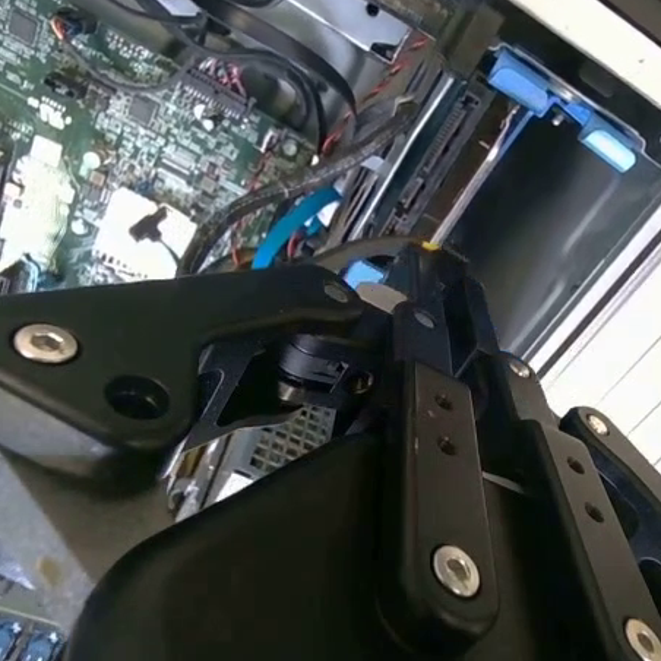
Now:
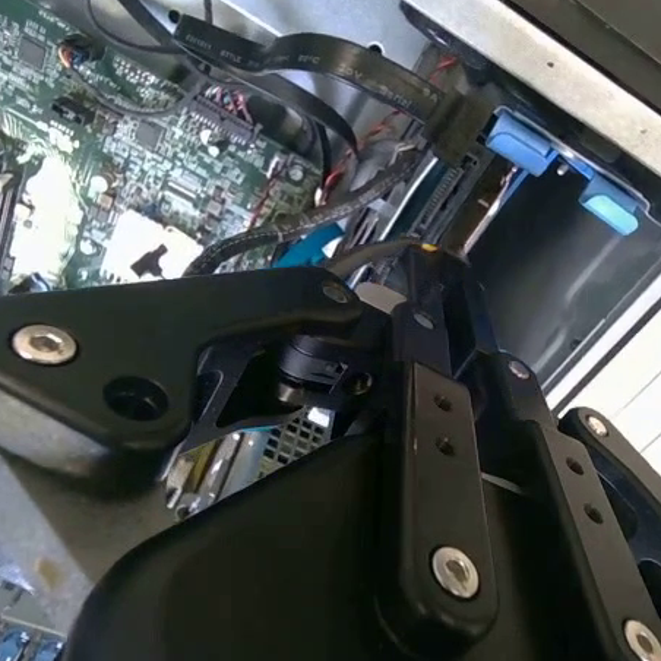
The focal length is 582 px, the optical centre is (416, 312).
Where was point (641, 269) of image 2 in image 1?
[638, 209]
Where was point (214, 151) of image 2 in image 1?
[208, 125]
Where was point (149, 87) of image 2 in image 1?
[143, 61]
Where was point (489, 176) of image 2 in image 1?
[490, 116]
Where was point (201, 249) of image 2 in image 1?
[194, 227]
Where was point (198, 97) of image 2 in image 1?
[192, 70]
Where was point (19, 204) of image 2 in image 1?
[9, 183]
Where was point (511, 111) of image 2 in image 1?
[511, 48]
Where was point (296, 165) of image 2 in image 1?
[290, 140]
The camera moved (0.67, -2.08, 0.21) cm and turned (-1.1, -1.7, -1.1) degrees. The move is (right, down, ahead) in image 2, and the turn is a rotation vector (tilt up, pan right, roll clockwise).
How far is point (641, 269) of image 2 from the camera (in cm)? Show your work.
Match in image 1: (638, 209)
Lens distortion: small
Without the rotation = (638, 209) rotated by (1.1, 1.7, 1.1) degrees = (661, 201)
Shift in y = 201 - 269 = -68 px
Pixels from centre = 201 - 312 = -111 px
Depth = (focal length × move down - pixels from centre × move ahead) / shift = (582 × (-2.08) - (-111) × 0.21) / (-68) = (-1210.56 - (-23.31)) / (-68) = -1187.25 / (-68) = 17.5 cm
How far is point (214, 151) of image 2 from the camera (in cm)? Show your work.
Match in image 1: (208, 125)
Lens distortion: small
Without the rotation = (208, 125) rotated by (1.1, 1.7, 1.1) degrees = (230, 111)
Shift in y = 111 - 151 = -40 px
Pixels from centre = 111 - 312 = -201 px
Depth = (focal length × move down - pixels from centre × move ahead) / shift = (582 × (-2.08) - (-201) × 0.21) / (-40) = (-1210.56 - (-42.21)) / (-40) = -1168.35 / (-40) = 29.2 cm
